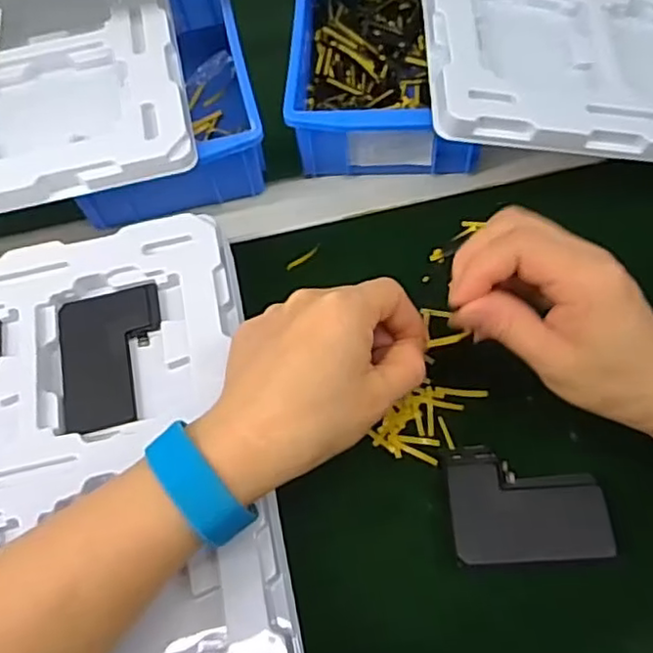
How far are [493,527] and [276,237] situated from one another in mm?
225

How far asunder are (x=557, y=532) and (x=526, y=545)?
0.059 ft

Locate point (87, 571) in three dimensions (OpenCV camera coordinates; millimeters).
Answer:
(-88, 90, 237)

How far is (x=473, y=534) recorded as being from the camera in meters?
0.333

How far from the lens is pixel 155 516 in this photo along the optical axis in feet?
0.827

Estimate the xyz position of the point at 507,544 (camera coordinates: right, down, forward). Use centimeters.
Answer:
(9.3, 11.2, 33.1)

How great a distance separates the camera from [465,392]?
0.373m

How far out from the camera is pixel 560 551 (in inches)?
12.93

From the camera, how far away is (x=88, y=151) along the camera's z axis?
38.1 centimetres

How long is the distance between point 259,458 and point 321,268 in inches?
7.41

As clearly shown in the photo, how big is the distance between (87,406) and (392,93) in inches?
11.76

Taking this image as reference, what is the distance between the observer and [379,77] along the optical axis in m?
0.476

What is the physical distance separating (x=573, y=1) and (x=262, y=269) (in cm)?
27.5

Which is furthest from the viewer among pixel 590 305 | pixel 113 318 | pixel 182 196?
pixel 182 196

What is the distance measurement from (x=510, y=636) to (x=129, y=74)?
0.392 m

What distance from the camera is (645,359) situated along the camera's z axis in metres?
0.282

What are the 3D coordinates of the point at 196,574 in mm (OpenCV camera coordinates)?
(-61, 116, 302)

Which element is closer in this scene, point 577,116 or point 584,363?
point 584,363

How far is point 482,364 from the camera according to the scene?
38.0 centimetres

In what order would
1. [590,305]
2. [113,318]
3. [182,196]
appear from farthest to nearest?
[182,196]
[113,318]
[590,305]

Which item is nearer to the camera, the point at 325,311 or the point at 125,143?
the point at 325,311

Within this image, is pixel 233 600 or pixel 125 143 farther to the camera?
pixel 125 143

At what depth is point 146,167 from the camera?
37.3 centimetres
